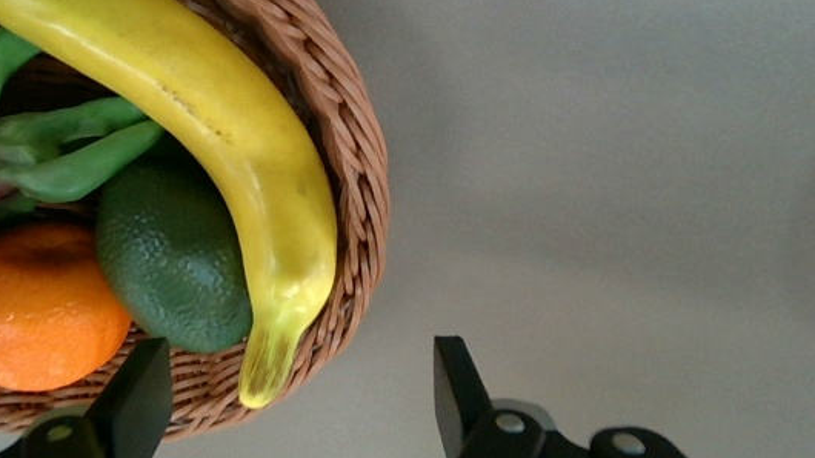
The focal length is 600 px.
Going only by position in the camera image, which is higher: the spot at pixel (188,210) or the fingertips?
the spot at pixel (188,210)

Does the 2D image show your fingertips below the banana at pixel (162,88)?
yes

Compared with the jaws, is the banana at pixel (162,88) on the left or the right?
left

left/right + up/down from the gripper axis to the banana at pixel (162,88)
left 4.9 centimeters, up 7.3 centimeters

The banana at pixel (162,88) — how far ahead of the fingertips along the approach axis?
4.6 centimeters

